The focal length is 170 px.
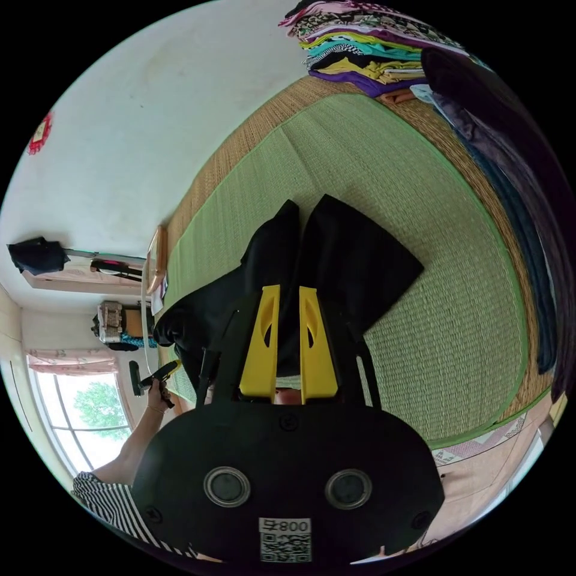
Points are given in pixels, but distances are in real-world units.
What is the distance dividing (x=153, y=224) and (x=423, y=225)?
5.124ft

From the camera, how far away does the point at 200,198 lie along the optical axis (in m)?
0.68

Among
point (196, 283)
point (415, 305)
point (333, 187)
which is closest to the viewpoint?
point (415, 305)

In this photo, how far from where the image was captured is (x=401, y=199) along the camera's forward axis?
0.723 ft

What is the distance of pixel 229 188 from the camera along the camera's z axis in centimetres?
52.3

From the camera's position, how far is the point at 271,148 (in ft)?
1.34

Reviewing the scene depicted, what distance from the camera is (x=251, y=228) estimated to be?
43.0 centimetres

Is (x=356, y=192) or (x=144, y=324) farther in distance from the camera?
(x=144, y=324)

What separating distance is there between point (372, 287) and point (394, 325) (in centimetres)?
6.7

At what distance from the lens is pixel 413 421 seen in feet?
0.60

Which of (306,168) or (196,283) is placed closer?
(306,168)

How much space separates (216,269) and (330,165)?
0.45 meters

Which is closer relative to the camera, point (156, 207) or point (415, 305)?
point (415, 305)

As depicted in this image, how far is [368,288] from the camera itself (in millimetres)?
243

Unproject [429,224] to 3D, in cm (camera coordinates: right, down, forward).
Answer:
(21.3, -10.7, 19.6)

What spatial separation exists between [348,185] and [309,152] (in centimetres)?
16.3

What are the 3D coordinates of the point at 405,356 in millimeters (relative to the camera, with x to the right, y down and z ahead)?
(172, 94, 210)

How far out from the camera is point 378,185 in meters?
0.24

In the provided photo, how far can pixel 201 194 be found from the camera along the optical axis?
2.205ft

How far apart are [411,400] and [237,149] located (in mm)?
932

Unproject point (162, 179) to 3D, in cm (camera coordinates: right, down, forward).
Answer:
(-76.6, -67.8, 68.2)

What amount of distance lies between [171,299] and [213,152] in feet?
2.84

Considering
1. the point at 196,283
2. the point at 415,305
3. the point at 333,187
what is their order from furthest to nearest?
1. the point at 196,283
2. the point at 333,187
3. the point at 415,305
